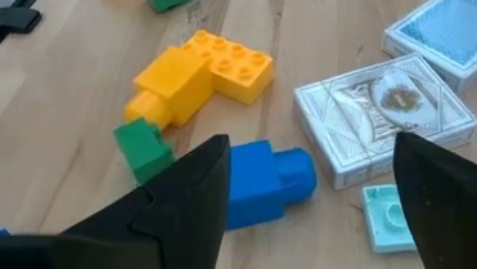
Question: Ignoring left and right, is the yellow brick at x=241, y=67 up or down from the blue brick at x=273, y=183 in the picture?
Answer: up

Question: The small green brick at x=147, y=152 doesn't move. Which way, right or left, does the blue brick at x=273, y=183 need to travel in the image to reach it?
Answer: left

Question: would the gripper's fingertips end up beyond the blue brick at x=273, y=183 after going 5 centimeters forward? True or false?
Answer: false

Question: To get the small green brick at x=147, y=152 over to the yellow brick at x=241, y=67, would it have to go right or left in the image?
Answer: right

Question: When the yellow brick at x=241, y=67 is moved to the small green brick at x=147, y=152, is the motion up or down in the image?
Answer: down

